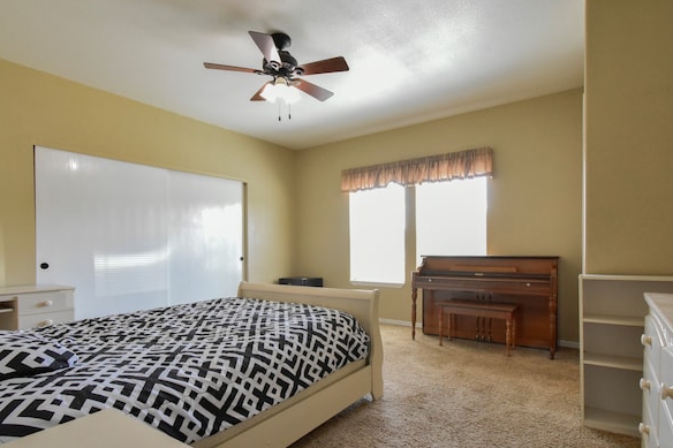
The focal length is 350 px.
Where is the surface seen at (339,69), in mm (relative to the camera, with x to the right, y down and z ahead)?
(22, -1040, 2411)

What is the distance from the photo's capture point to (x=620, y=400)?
196 cm

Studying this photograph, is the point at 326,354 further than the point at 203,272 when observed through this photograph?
No

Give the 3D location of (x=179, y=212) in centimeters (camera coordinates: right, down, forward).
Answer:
(-178, -13, 408)

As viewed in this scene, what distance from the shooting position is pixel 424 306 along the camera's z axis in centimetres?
404

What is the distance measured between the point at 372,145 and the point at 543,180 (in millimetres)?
2142

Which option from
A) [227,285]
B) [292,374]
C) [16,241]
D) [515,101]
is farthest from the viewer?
[227,285]

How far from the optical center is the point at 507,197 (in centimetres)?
378

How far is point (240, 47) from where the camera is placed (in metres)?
2.73

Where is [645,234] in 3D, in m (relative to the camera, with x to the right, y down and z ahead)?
(1.71, 0.06, 1.90)

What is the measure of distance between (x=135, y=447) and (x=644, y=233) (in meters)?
2.45

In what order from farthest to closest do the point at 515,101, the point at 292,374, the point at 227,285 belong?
the point at 227,285 → the point at 515,101 → the point at 292,374

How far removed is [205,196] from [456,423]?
360 centimetres

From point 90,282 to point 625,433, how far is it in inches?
163

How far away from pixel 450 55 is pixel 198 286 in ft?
11.7

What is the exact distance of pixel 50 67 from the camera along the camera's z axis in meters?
3.03

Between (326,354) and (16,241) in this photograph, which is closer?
(326,354)

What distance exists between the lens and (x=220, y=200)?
4530 millimetres

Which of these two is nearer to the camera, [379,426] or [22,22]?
[379,426]

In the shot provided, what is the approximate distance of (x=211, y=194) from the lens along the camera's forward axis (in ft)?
14.5

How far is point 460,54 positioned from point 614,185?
1523 mm

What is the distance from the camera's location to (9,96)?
2.94 meters

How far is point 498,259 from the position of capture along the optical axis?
361cm
